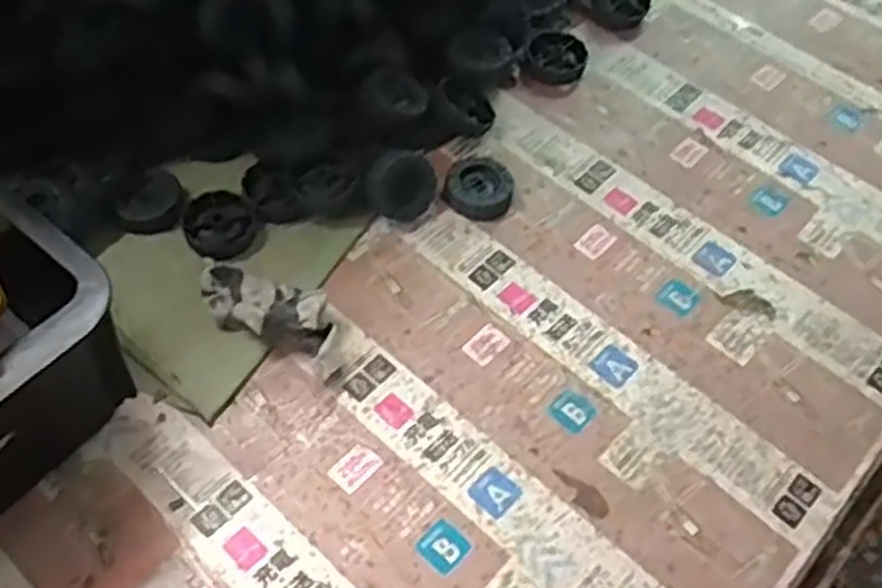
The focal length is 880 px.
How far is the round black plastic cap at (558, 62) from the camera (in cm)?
56.8
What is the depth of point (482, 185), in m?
0.505
